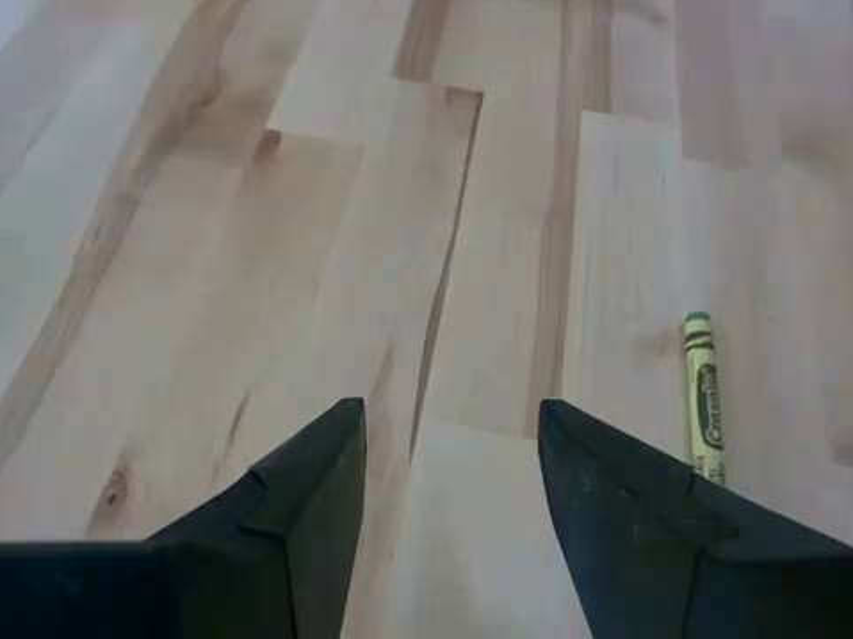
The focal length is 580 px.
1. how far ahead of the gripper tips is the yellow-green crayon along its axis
6.8cm
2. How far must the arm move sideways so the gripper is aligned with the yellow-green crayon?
8.6cm to the right
